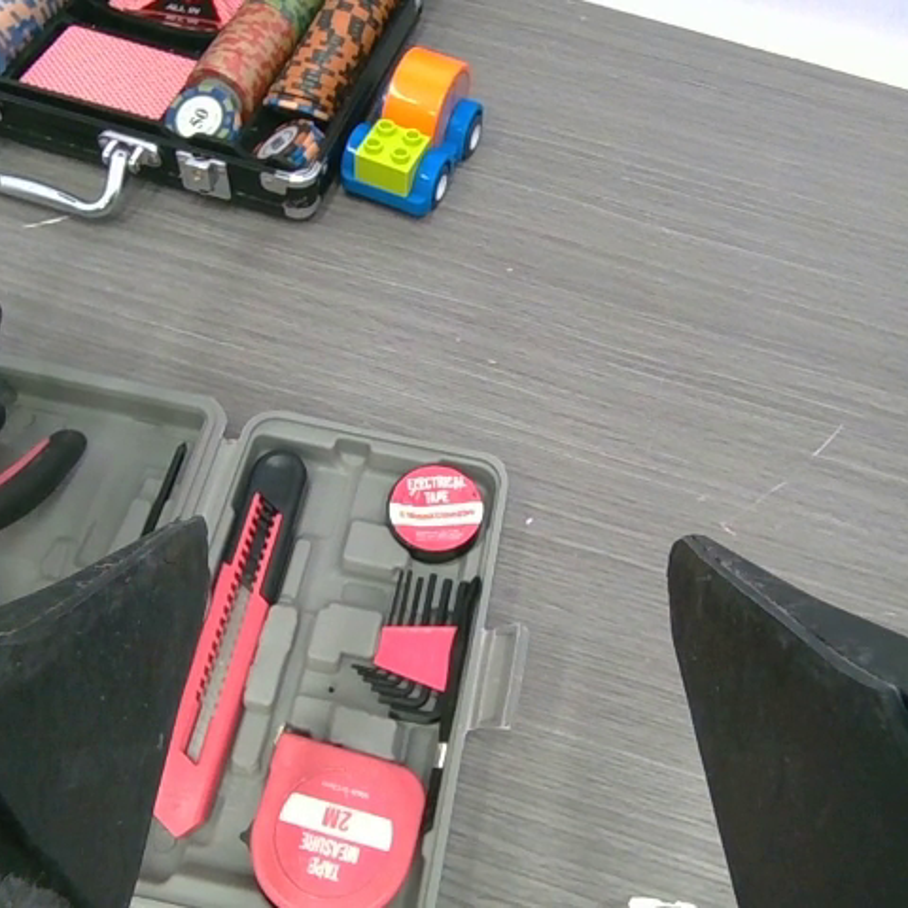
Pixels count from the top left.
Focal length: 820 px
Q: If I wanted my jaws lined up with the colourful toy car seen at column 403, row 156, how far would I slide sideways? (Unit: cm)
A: left 2.4 centimetres
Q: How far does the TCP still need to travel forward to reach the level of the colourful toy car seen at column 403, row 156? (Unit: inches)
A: 12.7 inches
